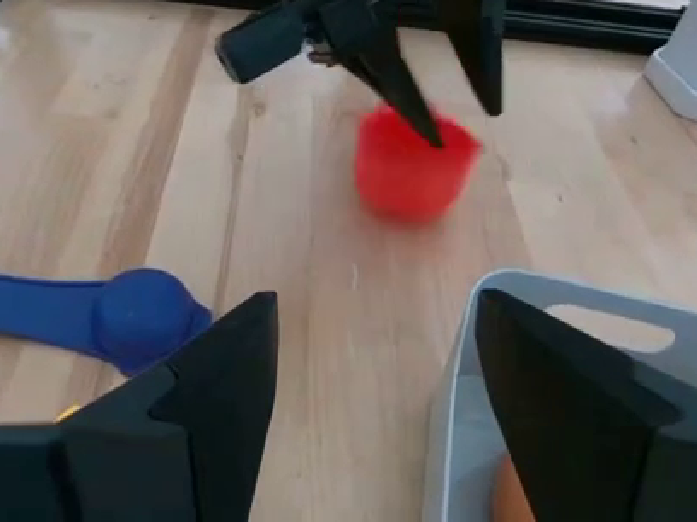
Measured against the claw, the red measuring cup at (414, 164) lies right.
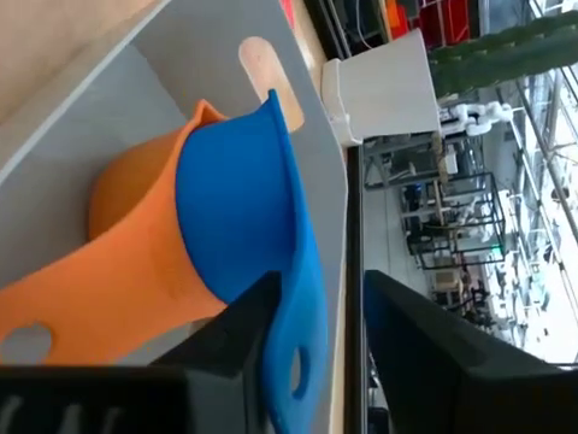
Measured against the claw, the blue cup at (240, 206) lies left.
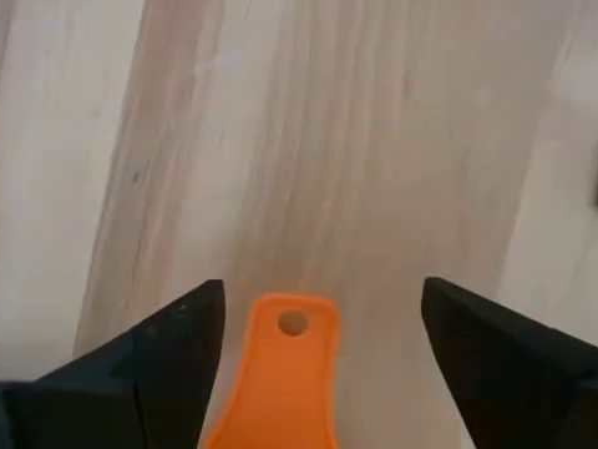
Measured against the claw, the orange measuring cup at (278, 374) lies left.
